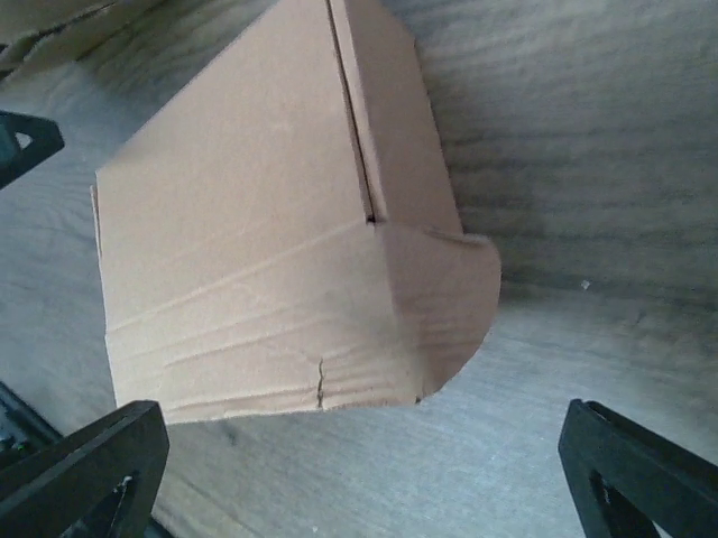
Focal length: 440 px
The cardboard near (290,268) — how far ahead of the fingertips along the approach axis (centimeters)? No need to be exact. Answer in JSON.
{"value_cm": 6}
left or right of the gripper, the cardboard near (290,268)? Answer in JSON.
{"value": "left"}
